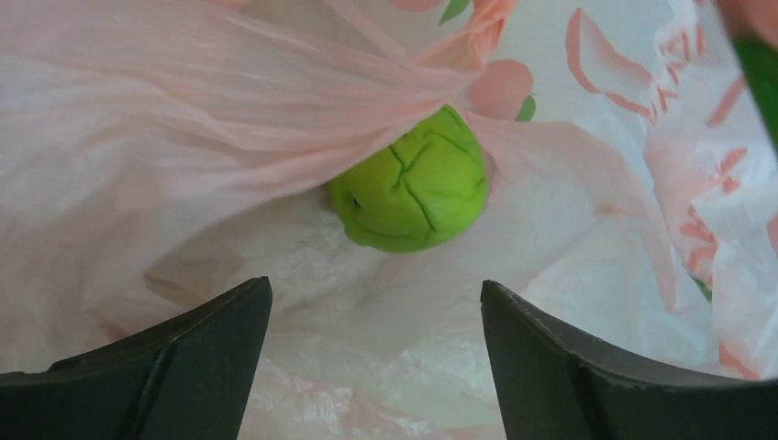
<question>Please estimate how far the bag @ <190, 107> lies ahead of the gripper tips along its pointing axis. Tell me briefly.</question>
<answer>Around 1.7in to go.</answer>
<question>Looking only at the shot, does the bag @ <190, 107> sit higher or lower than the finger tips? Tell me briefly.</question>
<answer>The bag @ <190, 107> is higher in the shot.</answer>
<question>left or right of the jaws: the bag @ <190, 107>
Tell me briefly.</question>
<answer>That's left.</answer>
